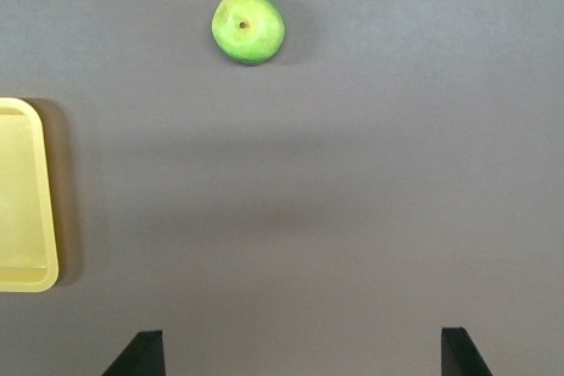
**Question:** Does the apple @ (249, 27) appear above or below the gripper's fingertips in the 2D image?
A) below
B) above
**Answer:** B) above

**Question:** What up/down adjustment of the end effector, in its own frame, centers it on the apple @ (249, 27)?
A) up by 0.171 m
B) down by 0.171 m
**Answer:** A) up by 0.171 m

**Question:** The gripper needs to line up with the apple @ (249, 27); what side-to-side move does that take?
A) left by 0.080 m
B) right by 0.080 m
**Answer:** A) left by 0.080 m

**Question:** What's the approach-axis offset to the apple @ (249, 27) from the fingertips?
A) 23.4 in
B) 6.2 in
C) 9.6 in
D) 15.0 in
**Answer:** D) 15.0 in

